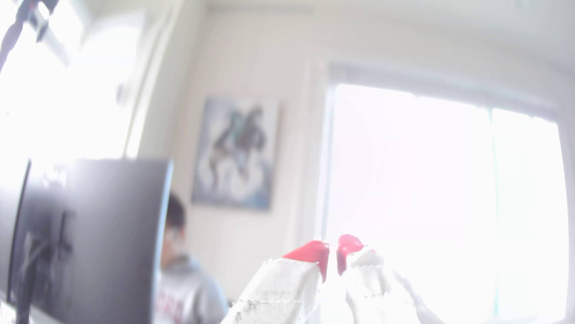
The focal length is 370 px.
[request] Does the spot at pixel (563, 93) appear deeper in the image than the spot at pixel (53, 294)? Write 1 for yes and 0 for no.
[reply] 1
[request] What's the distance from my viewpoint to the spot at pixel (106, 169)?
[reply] Roughly 42.8 cm.
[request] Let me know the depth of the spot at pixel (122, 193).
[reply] Approximately 41.9 cm.
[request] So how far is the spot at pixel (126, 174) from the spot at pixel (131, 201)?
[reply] 3.8 cm
